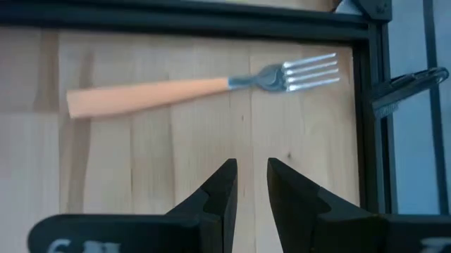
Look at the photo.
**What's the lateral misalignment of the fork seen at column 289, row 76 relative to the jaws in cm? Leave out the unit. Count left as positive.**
-4.2

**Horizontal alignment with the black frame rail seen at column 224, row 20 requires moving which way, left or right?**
left

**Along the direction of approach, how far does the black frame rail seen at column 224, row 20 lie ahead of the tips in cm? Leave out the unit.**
8.8

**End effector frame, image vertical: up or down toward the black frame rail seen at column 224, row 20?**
up

